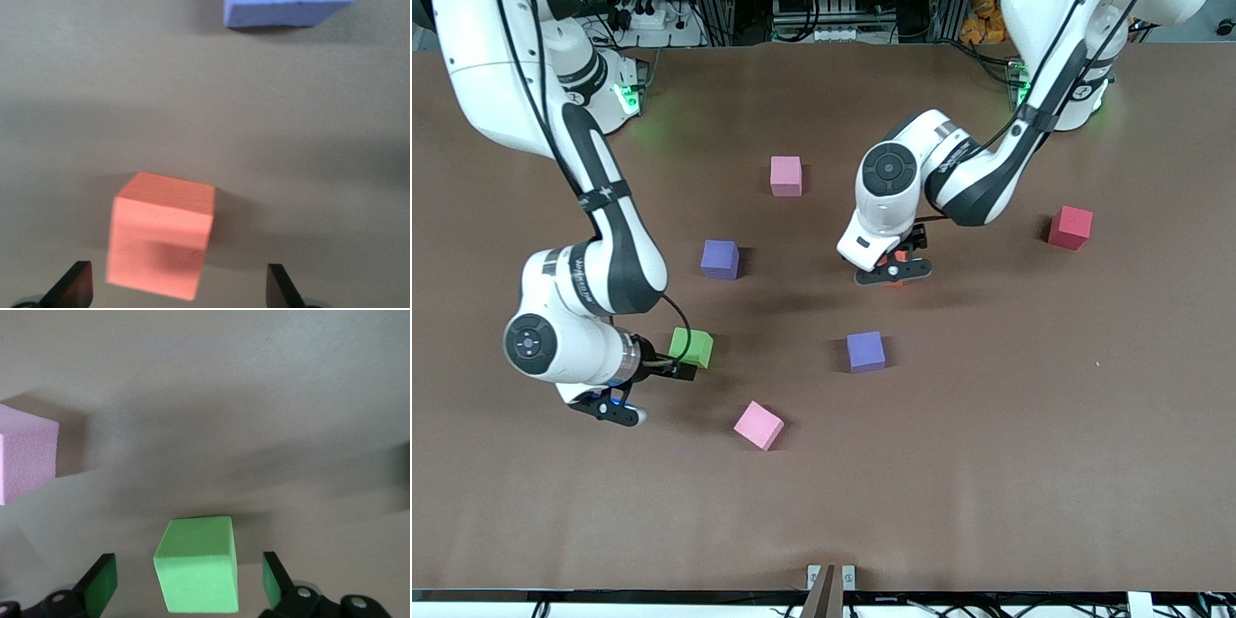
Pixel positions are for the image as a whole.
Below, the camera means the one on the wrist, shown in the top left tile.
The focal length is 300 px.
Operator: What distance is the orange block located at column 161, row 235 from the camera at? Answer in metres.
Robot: 0.177 m.
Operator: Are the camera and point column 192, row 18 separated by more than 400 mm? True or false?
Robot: False.
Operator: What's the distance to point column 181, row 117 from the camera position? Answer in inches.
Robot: 8.8 in.
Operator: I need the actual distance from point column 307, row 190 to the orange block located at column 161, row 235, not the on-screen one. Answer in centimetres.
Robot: 11.9 cm.
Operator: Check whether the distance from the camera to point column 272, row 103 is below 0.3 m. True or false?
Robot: True.
